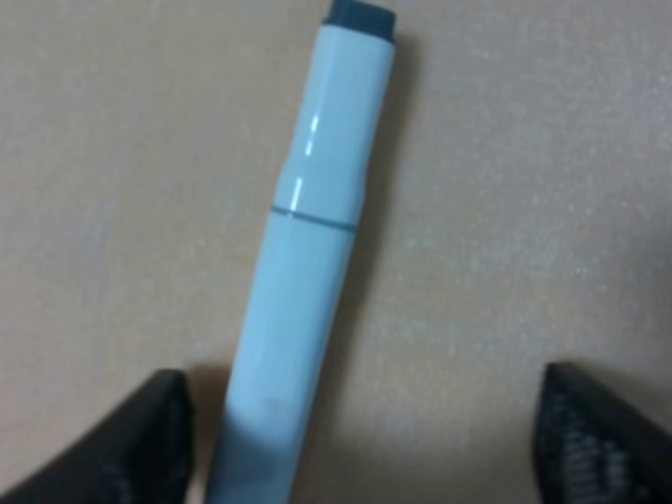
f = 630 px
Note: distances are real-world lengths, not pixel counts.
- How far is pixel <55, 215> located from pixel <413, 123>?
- Approximately 0.068 metres.
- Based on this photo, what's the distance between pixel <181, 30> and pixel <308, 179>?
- I get 0.037 metres.
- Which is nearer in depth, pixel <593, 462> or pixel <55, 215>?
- Pixel <593, 462> is closer to the camera.
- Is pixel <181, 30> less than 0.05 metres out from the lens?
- no
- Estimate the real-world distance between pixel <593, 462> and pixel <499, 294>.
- Roughly 0.033 metres in a straight line.
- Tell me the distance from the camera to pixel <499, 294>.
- Estimated at 0.117 metres.
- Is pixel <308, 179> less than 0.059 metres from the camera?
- no
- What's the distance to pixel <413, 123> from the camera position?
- It's 0.114 metres away.
